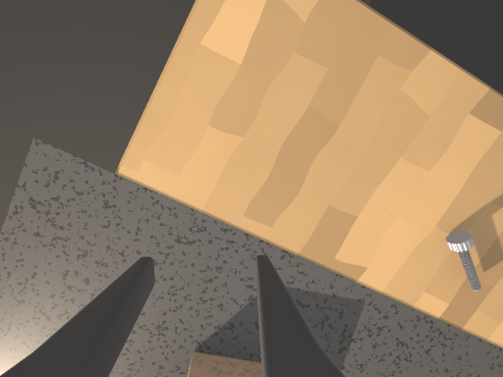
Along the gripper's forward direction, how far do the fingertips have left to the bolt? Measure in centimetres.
7.6
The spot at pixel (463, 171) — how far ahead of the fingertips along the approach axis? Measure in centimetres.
8.9
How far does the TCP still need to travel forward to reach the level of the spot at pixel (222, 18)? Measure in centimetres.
8.4
